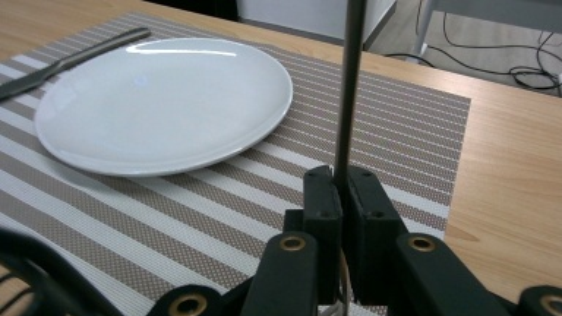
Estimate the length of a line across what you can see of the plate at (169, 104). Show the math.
Actual size ≈ 19.5 cm
Edges: (35, 125), (291, 89)
Apparent size = √((291 - 35)² + (125 - 89)²) = 259 px
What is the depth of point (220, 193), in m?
0.21
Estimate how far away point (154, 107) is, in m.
0.28
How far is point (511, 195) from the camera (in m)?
0.22
